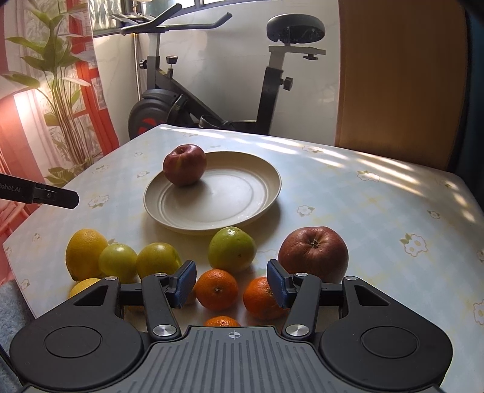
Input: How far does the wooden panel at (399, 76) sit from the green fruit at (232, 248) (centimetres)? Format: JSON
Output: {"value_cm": 48.3}
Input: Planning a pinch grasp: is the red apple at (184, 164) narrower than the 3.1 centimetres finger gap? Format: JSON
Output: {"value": false}
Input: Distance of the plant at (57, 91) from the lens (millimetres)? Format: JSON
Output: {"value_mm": 543}
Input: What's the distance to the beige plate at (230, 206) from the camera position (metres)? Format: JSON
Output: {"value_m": 0.309}
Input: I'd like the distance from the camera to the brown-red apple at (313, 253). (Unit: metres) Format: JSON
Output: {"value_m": 0.174}
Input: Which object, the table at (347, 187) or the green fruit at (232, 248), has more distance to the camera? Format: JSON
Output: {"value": "table"}
